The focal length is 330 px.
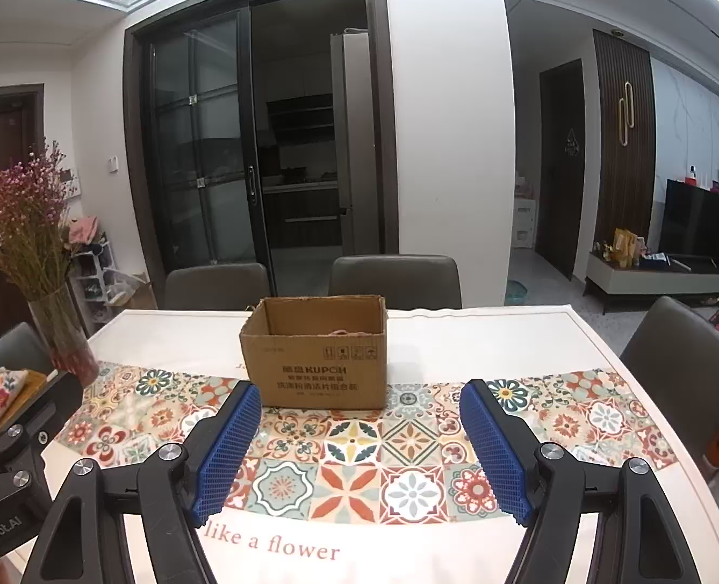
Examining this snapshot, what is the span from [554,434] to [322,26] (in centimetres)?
357.4

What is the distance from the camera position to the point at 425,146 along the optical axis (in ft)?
4.693

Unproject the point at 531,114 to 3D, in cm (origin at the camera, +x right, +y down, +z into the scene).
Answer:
(198.0, -204.8, 304.8)

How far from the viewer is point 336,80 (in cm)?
154.0

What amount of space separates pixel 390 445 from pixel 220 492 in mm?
442

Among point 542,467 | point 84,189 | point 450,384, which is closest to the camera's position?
point 542,467

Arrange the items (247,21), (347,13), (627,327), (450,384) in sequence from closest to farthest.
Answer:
(450,384)
(247,21)
(627,327)
(347,13)

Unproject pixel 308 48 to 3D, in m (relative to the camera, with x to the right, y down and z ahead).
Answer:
(-0.549, -2.618, 2.822)

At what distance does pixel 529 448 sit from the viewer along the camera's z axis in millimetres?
77

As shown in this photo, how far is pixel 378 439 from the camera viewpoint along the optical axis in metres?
0.482

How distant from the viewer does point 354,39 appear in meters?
1.407

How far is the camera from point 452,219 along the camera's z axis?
1.567m

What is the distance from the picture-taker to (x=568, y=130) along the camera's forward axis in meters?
2.456

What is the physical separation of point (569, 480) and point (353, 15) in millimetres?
3519

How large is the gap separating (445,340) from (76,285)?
2278mm

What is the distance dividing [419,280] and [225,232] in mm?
1344

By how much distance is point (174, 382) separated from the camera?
61.7 centimetres

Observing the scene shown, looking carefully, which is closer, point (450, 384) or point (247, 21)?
point (450, 384)

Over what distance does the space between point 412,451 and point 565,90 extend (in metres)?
3.426

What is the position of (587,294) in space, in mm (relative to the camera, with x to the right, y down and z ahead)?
(1970, 13, 2386)

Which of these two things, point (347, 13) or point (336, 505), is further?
point (347, 13)

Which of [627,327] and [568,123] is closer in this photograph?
[627,327]

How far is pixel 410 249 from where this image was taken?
1651mm
